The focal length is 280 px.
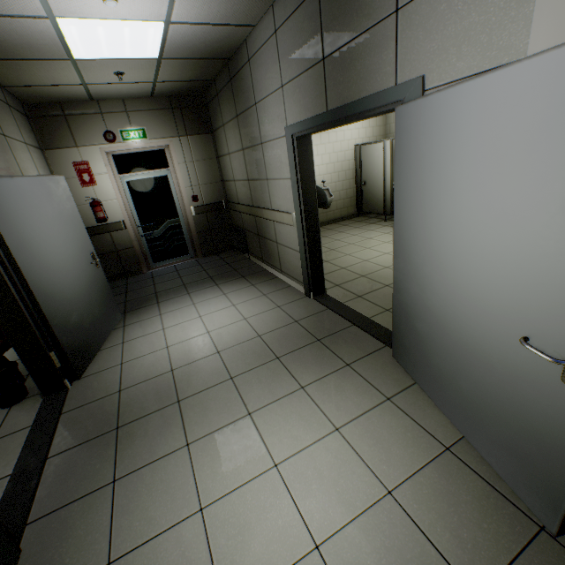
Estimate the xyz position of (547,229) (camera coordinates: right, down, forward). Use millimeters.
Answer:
(1028, -204, 1095)

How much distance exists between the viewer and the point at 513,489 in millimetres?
1527

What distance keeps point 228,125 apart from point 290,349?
4162 millimetres

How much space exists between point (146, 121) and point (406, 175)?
18.3ft

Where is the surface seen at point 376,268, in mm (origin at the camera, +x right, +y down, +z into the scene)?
(1555, -226, 4672)

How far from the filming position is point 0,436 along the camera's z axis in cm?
246

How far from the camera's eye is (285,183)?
375 cm

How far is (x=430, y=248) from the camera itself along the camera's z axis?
1798mm

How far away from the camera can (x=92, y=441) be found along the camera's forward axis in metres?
2.27

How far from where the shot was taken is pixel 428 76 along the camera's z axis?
1729 mm

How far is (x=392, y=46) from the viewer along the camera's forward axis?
74.0 inches

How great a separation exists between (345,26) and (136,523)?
12.1ft

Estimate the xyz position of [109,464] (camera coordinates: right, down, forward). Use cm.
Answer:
(-126, 133, 206)

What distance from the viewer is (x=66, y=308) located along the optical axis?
3021 mm

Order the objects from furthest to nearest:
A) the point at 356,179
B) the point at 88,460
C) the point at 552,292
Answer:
the point at 356,179 > the point at 88,460 > the point at 552,292

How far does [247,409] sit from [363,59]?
287cm

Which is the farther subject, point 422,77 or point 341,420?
point 341,420

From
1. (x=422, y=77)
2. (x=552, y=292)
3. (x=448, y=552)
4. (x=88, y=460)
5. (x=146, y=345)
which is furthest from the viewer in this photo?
(x=146, y=345)

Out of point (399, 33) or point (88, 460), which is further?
point (88, 460)

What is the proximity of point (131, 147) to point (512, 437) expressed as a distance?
22.0 feet

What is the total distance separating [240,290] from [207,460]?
113 inches

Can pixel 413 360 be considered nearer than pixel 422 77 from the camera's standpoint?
No

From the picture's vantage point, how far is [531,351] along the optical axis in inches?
49.8
